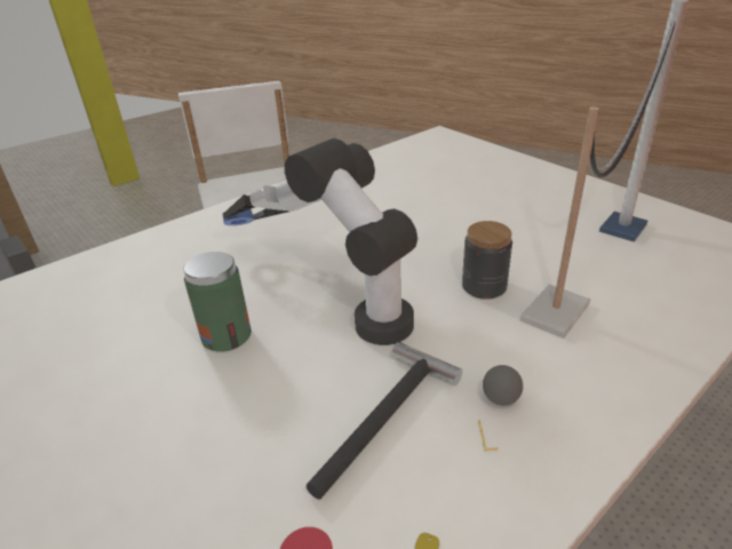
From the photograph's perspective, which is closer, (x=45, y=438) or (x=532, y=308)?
(x=45, y=438)

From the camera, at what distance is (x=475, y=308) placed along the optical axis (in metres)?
0.960

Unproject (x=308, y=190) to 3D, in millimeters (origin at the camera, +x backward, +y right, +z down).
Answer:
(-830, -86, -126)

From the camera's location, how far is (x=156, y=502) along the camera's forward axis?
0.680 m

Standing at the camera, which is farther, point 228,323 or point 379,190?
point 379,190

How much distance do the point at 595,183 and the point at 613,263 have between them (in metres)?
0.370

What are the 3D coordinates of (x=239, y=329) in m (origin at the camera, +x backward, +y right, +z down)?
(-0.885, -0.200, 0.088)

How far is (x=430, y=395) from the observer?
798mm

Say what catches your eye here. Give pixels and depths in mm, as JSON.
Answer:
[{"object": "hammer", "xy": [382, 413], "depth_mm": 744}, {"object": "ball", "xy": [502, 384], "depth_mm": 741}, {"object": "jar", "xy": [486, 260], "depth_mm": 926}]

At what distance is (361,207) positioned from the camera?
2.670ft

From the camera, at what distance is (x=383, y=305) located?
86.7 centimetres

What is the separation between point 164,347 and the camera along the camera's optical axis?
3.004 ft

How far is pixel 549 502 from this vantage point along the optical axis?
64.6 cm

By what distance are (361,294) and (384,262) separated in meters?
0.227

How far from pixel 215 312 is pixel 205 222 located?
0.470 meters

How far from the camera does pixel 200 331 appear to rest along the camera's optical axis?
0.880m

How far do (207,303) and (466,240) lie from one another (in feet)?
1.438

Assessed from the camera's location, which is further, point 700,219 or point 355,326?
point 700,219
